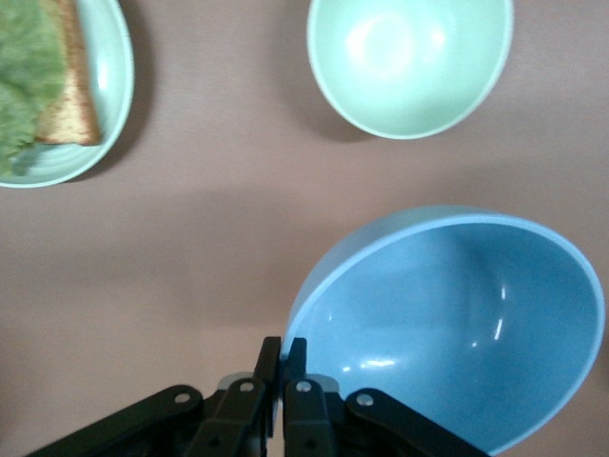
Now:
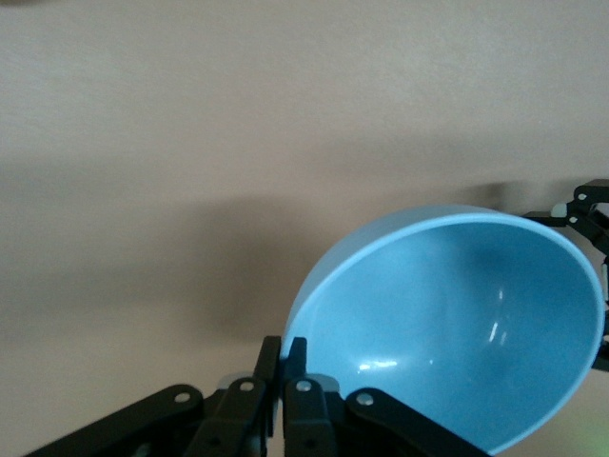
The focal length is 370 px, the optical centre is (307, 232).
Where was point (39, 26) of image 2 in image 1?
[441, 150]
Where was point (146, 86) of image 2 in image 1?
[507, 188]
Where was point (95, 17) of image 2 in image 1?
[482, 140]
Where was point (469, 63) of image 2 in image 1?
out of view
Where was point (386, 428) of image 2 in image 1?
on the gripper
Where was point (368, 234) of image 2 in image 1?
moved
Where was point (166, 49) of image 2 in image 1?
[529, 161]
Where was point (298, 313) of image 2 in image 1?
moved
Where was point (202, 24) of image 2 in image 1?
[561, 140]
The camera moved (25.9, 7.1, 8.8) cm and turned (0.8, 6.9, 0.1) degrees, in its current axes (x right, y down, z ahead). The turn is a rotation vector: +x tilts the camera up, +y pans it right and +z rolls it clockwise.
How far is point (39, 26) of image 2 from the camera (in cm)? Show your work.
Same point in image 1: (441, 150)
Lens distortion: small
With the camera's turn undone = (441, 150) rotated by (-0.8, -6.9, -0.1) degrees = (392, 158)
Shift in x = 392 - 39 = 353 px
Pixels from centre = 392 - 307 = 85 px
Depth = (focal length · move right - pixels from centre · move ahead) / shift = (370 · 25.9 - 85 · 8.8) / 353 = (9583 - 748) / 353 = 8835 / 353 = 25.0 cm
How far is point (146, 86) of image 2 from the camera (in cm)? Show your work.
Same point in image 1: (507, 188)
Lens distortion: small
With the camera's turn undone = (507, 188) rotated by (-0.8, -6.9, -0.1) degrees = (452, 195)
Shift in x = 452 - 146 = 306 px
Pixels from centre = 452 - 307 = 145 px
Depth = (focal length · move right - pixels from centre · move ahead) / shift = (370 · 25.9 - 145 · 8.8) / 306 = (9583 - 1276) / 306 = 8307 / 306 = 27.1 cm
